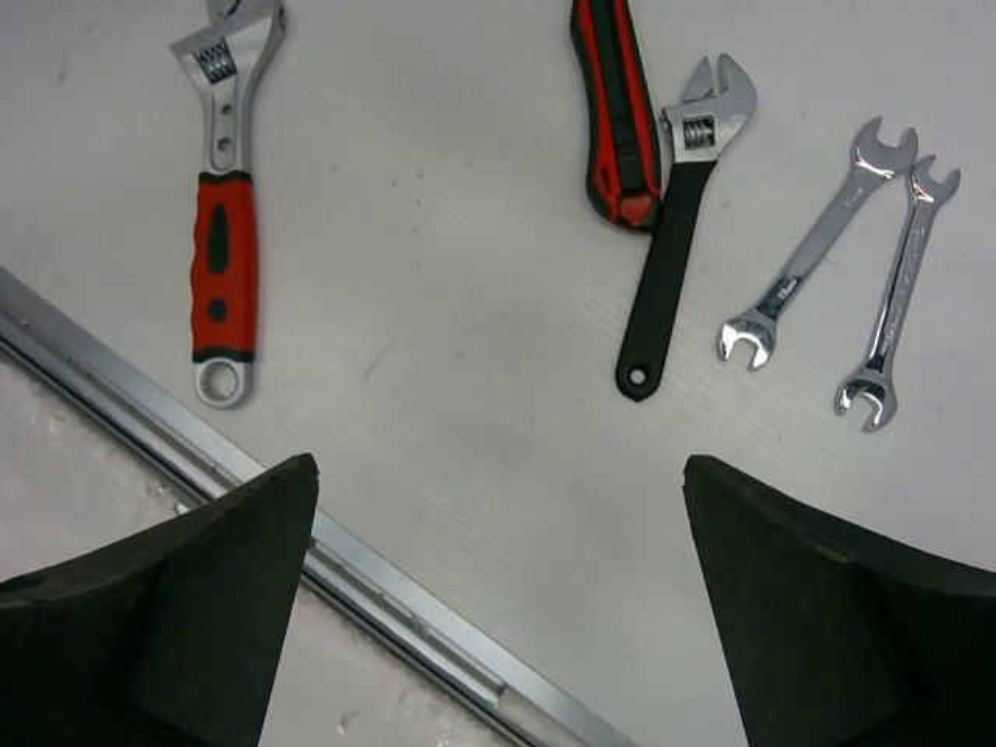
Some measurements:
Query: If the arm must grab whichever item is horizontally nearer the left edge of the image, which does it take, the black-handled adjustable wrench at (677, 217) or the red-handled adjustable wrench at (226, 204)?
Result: the red-handled adjustable wrench
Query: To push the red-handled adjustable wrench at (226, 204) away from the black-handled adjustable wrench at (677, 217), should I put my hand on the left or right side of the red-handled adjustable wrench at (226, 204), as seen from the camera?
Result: right
